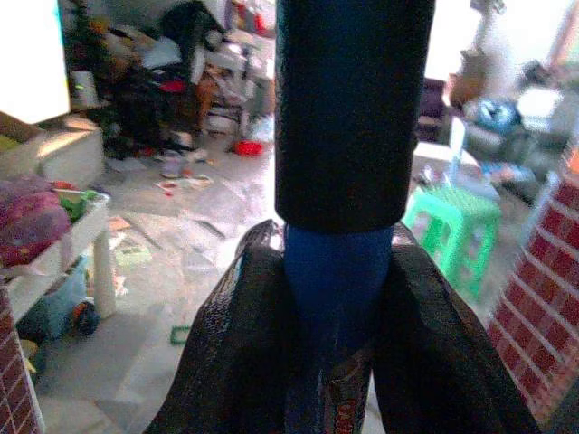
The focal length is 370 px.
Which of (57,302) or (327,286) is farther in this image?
(57,302)

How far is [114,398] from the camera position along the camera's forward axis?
0.933m

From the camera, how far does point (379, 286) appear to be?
0.070 m

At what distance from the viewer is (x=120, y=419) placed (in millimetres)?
893

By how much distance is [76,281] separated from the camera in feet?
3.686

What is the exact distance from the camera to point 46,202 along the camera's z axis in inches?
31.84

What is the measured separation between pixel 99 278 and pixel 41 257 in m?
0.346

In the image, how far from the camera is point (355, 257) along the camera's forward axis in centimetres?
6.3

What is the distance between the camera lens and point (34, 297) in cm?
76.7

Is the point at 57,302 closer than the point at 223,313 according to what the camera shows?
No

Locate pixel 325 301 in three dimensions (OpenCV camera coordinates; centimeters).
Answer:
(0.6, 1.6, 6.8)

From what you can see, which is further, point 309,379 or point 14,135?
point 14,135

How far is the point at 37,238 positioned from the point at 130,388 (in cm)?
45.8

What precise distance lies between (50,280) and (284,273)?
0.917 metres

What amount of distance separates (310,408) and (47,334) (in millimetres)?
1208

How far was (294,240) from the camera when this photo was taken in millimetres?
66

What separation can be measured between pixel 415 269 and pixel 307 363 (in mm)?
29

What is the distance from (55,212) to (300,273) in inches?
36.36

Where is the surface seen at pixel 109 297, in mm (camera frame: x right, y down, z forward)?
(-563, 263, 1149)

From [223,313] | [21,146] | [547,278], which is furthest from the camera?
[21,146]

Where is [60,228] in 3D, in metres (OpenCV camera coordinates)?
(-0.521, 0.033, 0.836)

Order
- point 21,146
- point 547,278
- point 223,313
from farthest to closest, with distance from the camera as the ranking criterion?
point 21,146
point 547,278
point 223,313

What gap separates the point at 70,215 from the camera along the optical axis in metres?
0.959
